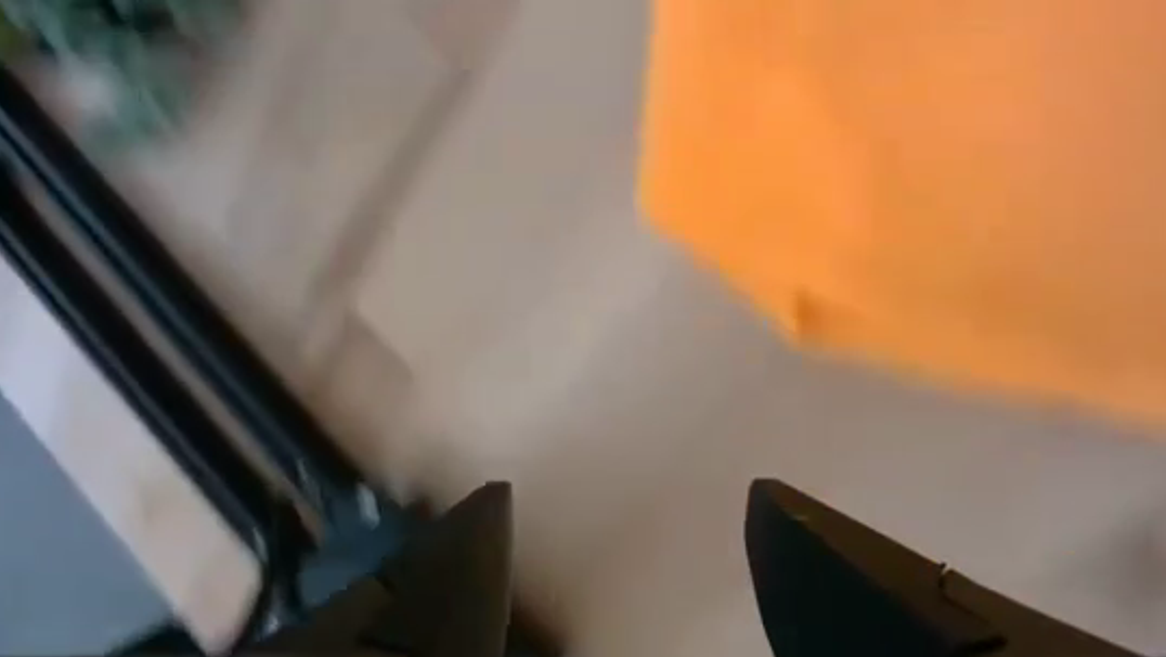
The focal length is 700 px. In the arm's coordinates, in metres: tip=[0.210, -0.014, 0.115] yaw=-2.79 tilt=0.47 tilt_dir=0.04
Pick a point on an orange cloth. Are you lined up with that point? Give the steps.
Orange cloth: pixel (948, 172)
Where the gripper would land: (769, 381)
Gap right in the picture ≈ 0.044 m
Gap up in the picture ≈ 0.062 m
Picture right, in the arm's axes = (cos(yaw), sin(yaw)) = (cos(-2.79), sin(-2.79)) = (-0.939, -0.344)
Picture up, in the arm's axes = (-sin(yaw), cos(yaw)) = (0.344, -0.939)
Move = gap right × picture right + gap up × picture up = 0.044 × (-0.939, -0.344) + 0.062 × (0.344, -0.939) = (-0.020, -0.073) m
New position = tip + move = (0.210, -0.014) + (-0.020, -0.073) = (0.190, -0.087) m
Distance to move = √((-0.020)² + (-0.073)²) = 0.076 m
Lined up (within 0.02 m)? 0.076 ≥ 0.02, so no
